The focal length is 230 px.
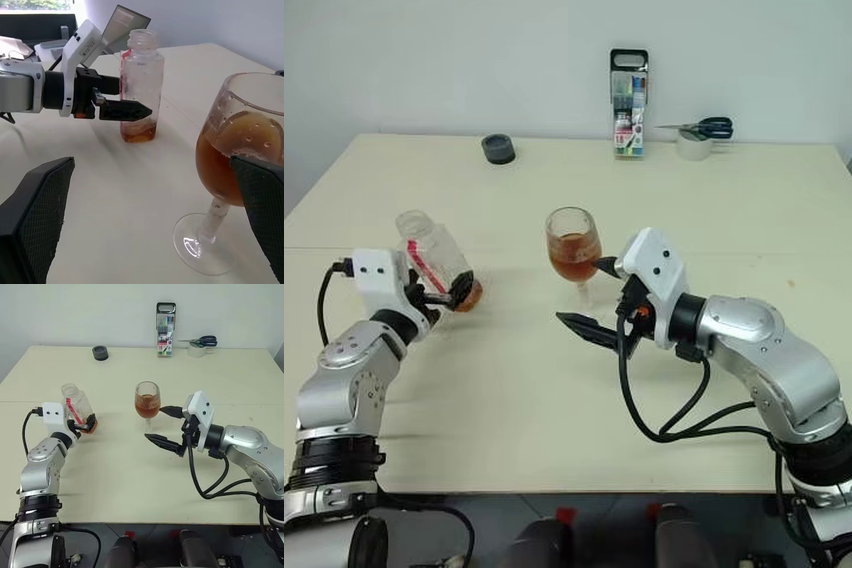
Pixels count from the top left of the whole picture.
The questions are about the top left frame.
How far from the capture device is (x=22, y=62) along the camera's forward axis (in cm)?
28.3

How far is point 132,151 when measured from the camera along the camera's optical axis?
346mm

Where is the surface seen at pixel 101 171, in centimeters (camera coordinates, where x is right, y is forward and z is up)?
(-5.3, 30.4, -3.9)

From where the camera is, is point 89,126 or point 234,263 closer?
point 234,263

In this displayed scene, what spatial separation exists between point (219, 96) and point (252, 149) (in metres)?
0.041

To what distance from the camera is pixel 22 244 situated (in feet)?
0.186

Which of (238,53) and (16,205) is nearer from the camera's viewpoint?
(16,205)

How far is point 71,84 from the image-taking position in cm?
28.7

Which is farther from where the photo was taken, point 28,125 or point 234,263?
point 28,125

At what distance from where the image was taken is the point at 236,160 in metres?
0.103

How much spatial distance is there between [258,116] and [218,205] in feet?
0.319

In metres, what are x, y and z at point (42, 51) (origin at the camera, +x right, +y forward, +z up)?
(-0.474, 1.083, 0.429)

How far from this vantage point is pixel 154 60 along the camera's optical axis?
0.989 ft

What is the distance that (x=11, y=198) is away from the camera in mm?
65

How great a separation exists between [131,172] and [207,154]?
161 millimetres

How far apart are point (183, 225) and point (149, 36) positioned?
22.9cm

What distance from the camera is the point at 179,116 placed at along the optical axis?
43.7cm
